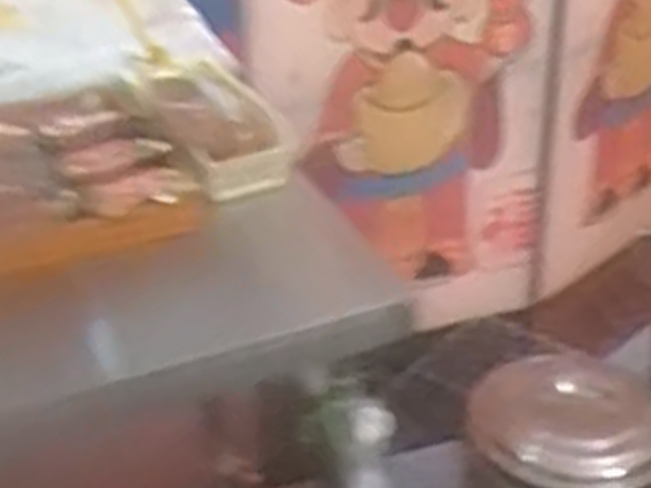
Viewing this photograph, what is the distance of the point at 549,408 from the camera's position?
1.938m

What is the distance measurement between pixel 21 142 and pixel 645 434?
37.11 inches

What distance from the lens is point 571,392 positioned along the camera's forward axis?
189.5 centimetres

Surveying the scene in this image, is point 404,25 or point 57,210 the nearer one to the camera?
point 57,210

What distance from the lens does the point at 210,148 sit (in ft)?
5.366

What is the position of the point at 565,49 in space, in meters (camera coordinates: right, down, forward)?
(0.399, -0.324, 2.135)

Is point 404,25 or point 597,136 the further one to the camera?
point 597,136

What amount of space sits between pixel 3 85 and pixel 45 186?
1.091 ft

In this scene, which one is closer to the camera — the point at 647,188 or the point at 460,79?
the point at 460,79

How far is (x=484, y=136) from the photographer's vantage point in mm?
2040

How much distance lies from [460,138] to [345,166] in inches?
7.78

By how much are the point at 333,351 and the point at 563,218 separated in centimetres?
91.6

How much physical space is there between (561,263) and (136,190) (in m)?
1.106

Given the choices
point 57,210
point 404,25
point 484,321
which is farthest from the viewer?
point 484,321

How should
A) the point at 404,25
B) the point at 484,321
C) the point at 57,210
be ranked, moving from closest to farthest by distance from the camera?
the point at 57,210
the point at 404,25
the point at 484,321

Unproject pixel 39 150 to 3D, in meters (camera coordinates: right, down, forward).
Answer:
(-0.356, -0.117, 1.609)

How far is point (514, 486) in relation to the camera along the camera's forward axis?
196.0 cm

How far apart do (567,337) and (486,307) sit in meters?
0.154

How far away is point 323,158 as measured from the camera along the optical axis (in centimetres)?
196.3

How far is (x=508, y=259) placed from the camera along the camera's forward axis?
2.231 m

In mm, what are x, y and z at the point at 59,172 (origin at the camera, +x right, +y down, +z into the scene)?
(-323, -87, 1571)

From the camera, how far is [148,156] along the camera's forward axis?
5.267 ft

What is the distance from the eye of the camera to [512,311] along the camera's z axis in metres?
2.261
